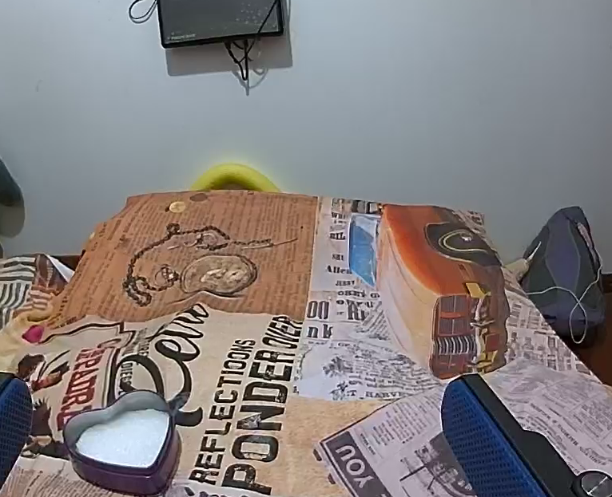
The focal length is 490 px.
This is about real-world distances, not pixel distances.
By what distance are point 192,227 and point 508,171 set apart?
1172 millimetres

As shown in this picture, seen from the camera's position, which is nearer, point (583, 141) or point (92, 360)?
point (92, 360)

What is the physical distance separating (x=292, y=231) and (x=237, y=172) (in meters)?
0.799

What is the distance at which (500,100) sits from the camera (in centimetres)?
151.4

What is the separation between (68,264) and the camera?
3.725 ft

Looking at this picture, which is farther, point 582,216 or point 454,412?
point 582,216

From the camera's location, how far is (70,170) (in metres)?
1.677

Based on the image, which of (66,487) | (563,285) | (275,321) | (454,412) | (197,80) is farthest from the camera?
(197,80)

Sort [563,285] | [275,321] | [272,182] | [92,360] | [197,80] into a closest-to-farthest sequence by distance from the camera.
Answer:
[92,360]
[275,321]
[563,285]
[197,80]
[272,182]

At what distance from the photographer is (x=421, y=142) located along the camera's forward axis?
1.586 meters

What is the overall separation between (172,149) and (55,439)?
135.9cm

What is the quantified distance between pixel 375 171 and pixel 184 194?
81.2 cm

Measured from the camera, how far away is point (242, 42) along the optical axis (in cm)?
149.1

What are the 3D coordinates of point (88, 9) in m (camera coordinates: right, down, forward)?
(-0.733, -0.842, 1.454)

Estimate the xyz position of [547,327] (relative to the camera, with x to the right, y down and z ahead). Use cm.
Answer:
(35.4, 11.3, 65.0)

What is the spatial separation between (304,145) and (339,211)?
2.283ft

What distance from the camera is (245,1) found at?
1.369m

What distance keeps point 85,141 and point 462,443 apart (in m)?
1.795

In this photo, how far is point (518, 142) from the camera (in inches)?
61.53

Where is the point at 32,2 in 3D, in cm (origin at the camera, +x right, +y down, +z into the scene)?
(-96.9, -91.3, 143.8)

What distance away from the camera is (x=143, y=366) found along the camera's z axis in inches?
19.44

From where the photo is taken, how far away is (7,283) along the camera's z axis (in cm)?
109.5

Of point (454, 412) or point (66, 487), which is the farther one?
point (66, 487)
